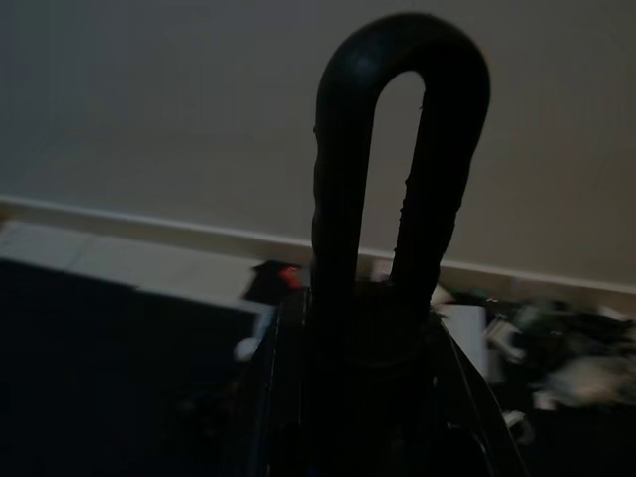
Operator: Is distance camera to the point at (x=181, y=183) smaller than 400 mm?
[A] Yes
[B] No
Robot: [B]
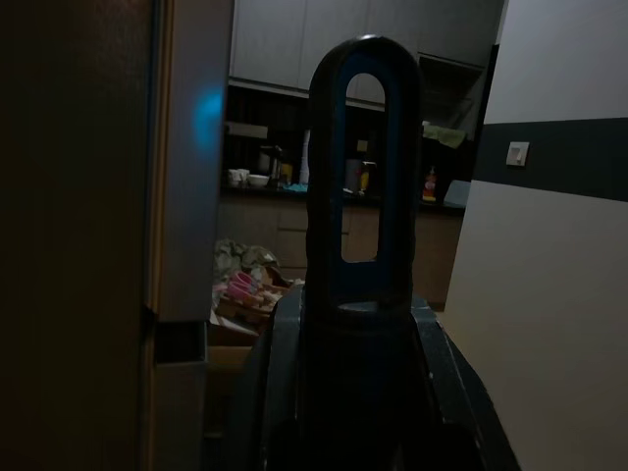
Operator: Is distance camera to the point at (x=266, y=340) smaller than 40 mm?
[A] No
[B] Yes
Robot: [A]
